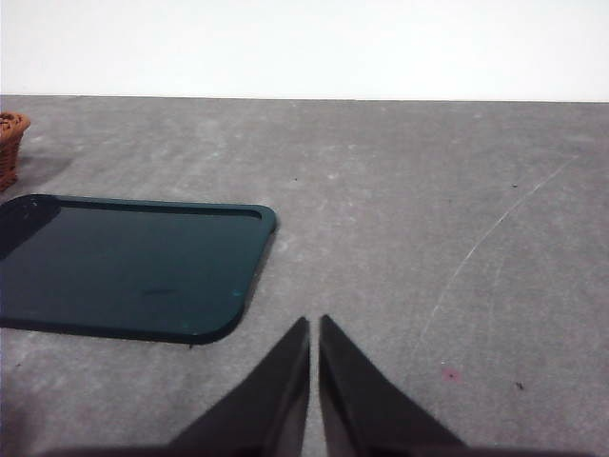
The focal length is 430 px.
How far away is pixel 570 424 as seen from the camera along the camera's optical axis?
221mm

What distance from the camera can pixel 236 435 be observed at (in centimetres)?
6.9

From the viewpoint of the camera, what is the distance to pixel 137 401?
23.9cm

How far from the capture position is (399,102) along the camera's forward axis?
0.68 m

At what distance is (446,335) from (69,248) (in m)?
0.30

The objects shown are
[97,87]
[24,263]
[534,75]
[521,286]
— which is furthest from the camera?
[97,87]

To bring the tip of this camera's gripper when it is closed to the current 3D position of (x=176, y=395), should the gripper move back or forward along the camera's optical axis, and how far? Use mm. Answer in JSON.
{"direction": "forward", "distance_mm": 118}

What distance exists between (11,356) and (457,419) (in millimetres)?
267

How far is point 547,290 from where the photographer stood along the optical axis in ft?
1.00

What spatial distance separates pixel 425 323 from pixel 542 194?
22.6 centimetres

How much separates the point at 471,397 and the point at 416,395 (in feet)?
0.10

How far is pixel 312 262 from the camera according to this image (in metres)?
0.34

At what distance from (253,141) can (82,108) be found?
32.7cm

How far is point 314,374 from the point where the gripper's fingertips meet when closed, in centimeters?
13.9

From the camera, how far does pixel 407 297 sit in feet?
0.99

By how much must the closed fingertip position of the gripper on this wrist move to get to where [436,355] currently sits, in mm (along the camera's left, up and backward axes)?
(-74, -48, -137)

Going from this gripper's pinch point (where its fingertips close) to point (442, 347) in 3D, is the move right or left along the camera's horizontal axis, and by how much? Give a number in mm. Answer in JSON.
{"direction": "right", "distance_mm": 80}

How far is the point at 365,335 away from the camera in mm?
275

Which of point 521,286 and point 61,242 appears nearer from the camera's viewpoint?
point 521,286

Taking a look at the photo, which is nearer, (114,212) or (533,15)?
(114,212)

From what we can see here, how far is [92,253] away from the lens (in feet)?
1.16

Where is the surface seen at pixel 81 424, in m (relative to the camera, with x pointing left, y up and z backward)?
(0.122, -0.105, -0.229)

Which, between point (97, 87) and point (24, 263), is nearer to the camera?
point (24, 263)

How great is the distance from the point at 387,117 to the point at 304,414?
0.56m

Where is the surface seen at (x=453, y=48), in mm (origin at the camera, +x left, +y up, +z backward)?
(-208, 263, -634)

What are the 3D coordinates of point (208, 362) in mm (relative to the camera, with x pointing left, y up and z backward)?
(62, -82, -261)

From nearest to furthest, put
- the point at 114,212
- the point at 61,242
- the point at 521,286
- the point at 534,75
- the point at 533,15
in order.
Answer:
the point at 521,286 → the point at 61,242 → the point at 114,212 → the point at 533,15 → the point at 534,75
